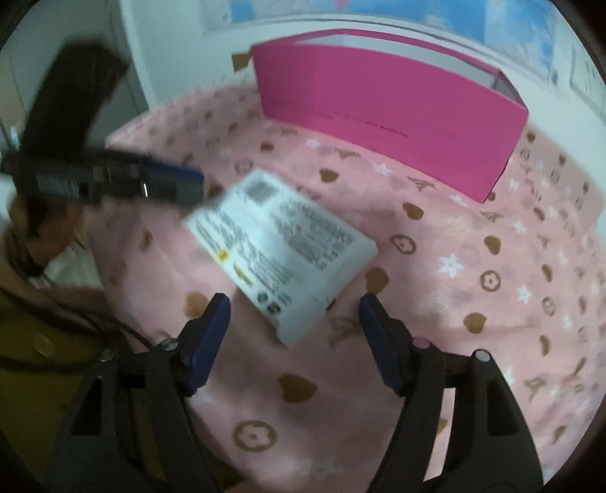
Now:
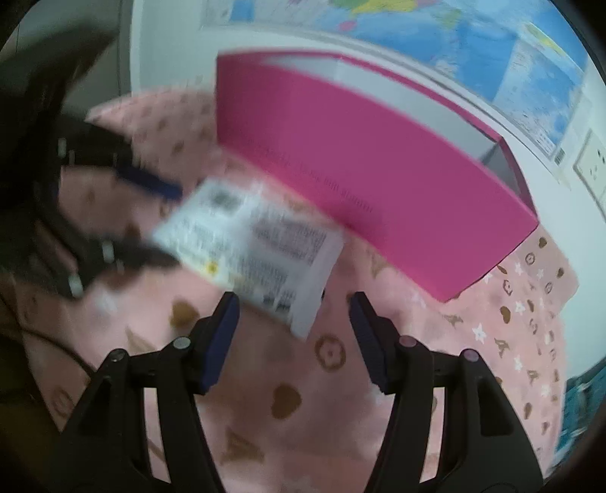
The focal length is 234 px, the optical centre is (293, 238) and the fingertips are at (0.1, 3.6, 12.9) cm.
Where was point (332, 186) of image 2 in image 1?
[371, 125]
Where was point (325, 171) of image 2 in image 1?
[361, 113]
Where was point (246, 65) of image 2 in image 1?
[276, 48]
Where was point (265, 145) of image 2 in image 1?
[309, 107]
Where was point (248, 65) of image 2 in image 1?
[277, 48]
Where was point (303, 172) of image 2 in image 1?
[347, 118]
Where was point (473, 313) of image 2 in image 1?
[510, 211]
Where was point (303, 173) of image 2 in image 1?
[347, 119]
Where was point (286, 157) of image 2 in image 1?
[327, 112]
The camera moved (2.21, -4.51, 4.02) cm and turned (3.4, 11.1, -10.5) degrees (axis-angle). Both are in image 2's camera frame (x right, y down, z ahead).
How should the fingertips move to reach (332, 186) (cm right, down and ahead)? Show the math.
Match in image 1: (371, 125)
Lens distortion: too large to triangulate
Depth ≈ 17.4 cm
Right of the camera = (x − centre x) × depth ÷ focal length = (332 − 293) × 17.4 ÷ 234 = 2.9 cm
Down from the camera = (y − centre y) × depth ÷ focal length = (186 − 238) × 17.4 ÷ 234 = -3.9 cm
Offset = (right, down, depth) − fingertips = (2.9, -3.9, 17.4) − (0.1, 3.6, 12.9) = (2.8, -7.5, 4.5) cm
Between the fingers? no
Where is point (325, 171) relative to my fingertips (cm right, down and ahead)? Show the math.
Match in image 1: (361, 113)
Lens distortion: too large to triangulate
Depth ≈ 17.0 cm
Right of the camera ≈ 2.4 cm
Down from the camera ≈ -5.0 cm
Offset = (right, down, depth) − fingertips = (2.4, -5.0, 17.0) − (0.1, 3.6, 12.9) = (2.3, -8.6, 4.1) cm
Between the fingers? no
